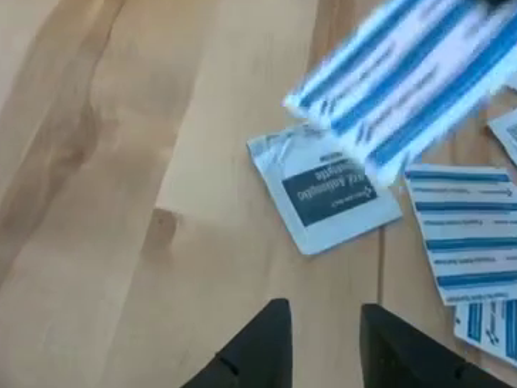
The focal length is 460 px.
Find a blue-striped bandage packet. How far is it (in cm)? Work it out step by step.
Location: (489, 260)
Edges: (464, 166), (502, 299)
Size in pixels = sqrt((502 - 464)**2 + (299 - 166)**2) = 138 px
Actual size ~ 6.2 cm
Depth = focal length * actual size / size in pixels = 460 * 6.2 / 138 = 20.7 cm
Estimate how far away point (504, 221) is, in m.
0.20
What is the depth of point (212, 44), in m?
0.19
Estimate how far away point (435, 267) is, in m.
0.18
